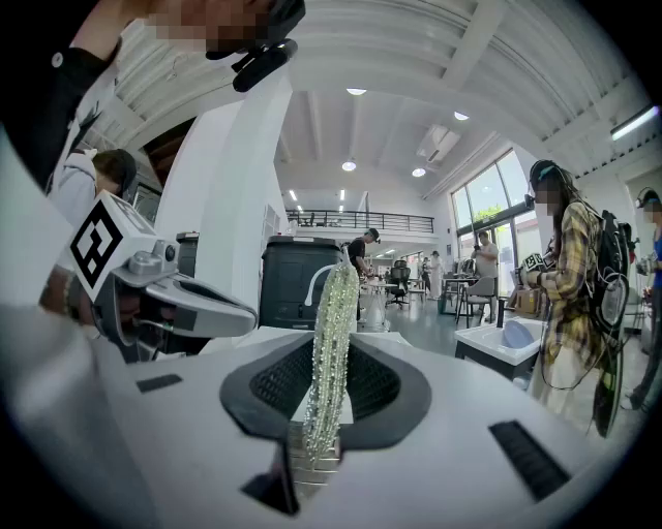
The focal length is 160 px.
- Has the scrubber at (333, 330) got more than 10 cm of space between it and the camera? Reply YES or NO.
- NO
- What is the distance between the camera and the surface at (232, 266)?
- 57.2 cm
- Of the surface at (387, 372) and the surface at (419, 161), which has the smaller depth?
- The surface at (387, 372)
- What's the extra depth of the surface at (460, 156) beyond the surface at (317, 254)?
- 245.9 cm
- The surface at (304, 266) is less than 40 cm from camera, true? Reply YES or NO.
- NO
